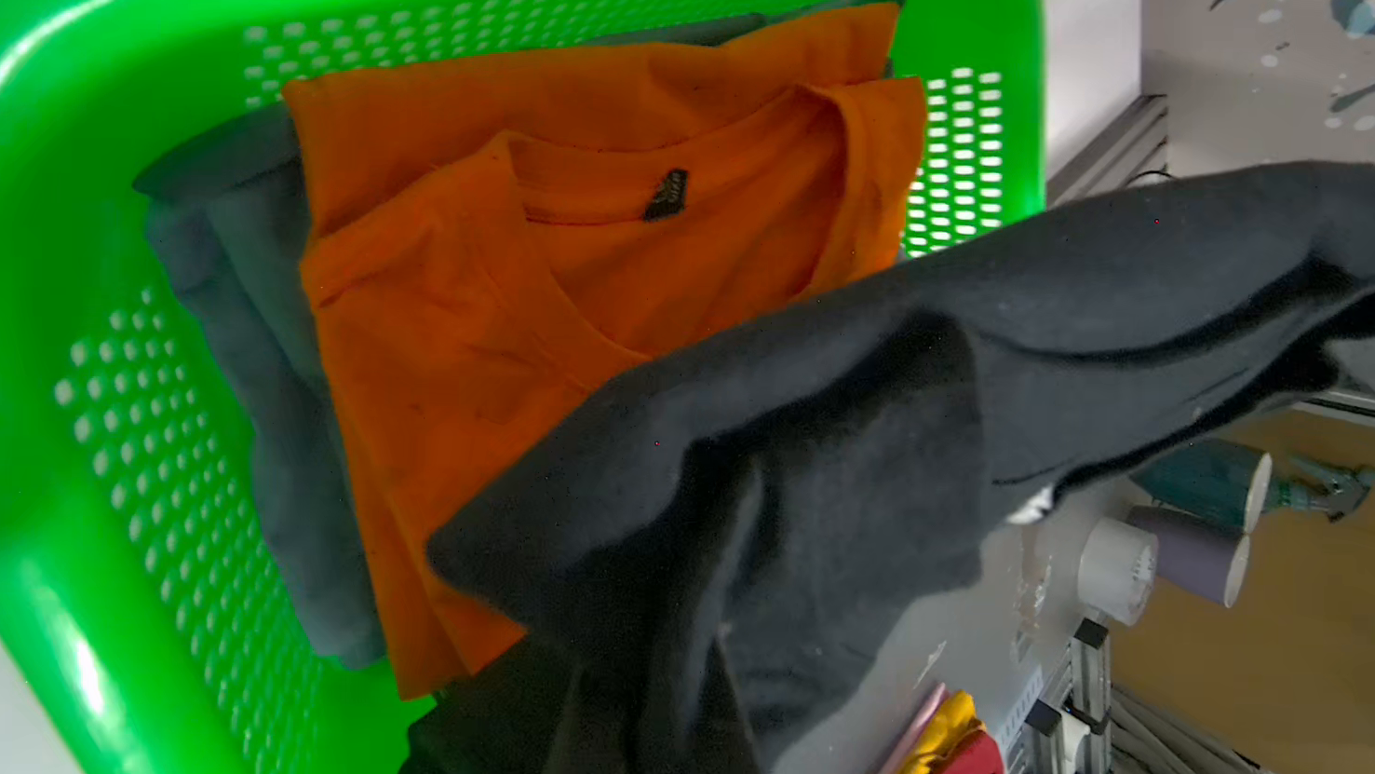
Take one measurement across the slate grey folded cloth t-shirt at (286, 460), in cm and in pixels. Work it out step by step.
True span ≈ 15.6 cm
Endpoints: (208, 131), (333, 657)
Span in the image = √((333 - 208)² + (657 - 131)²) = 541 px
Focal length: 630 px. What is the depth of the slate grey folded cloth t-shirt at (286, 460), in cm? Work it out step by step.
Distance from the camera = focal length × true span / span in the image = 630 × 15.6 / 541 = 18.2 cm
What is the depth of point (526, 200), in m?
0.20
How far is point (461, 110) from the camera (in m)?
0.18
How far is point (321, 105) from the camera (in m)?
0.15
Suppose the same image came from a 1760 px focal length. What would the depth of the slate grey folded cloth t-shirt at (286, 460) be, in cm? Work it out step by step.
Distance from the camera = focal length × true span / span in the image = 1760 × 15.6 / 541 = 50.8 cm
